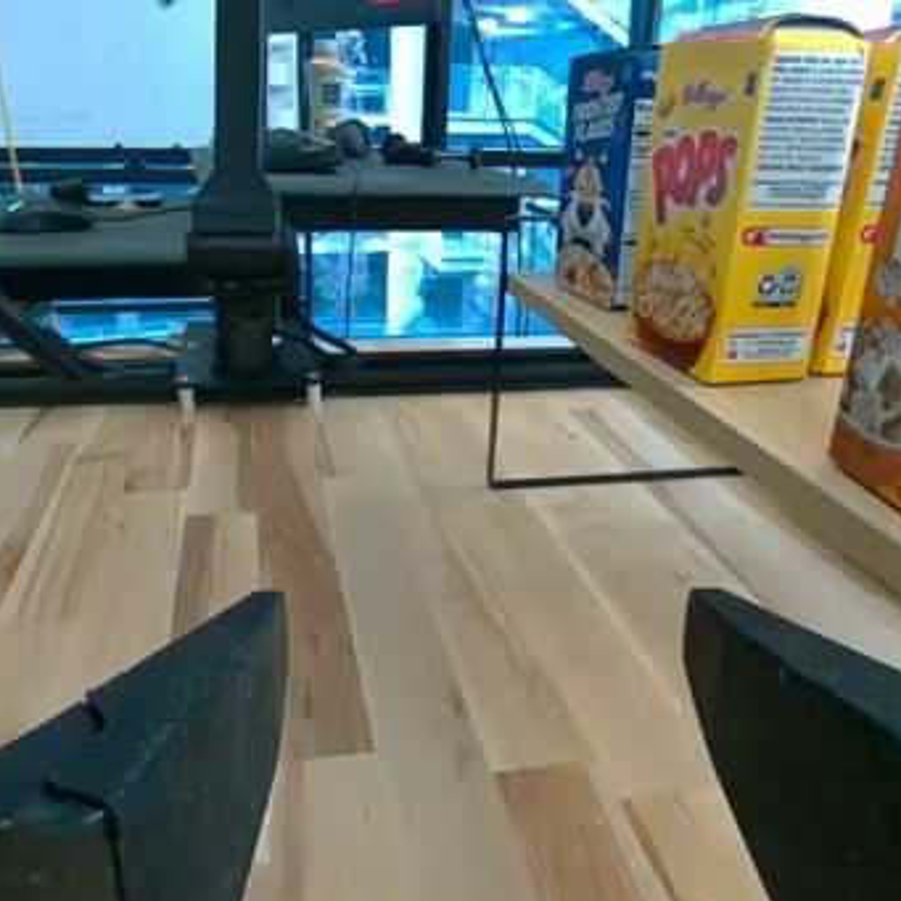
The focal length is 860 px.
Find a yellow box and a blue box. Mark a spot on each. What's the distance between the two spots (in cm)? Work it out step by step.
Yellow box: at (759, 80), depth ≈ 28.2 cm
Blue box: at (614, 77), depth ≈ 43.0 cm
Difference in the image plane ≈ 7.1 cm
Depth difference = 43.0 - 28.2 = 14.8 cm
Distance = √(difference in the image plane² + depth difference²) = √(7.1² + 14.8²) = 16.4 cm
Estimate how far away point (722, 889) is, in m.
0.292
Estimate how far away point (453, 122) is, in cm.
159.4
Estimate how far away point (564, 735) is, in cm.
36.2
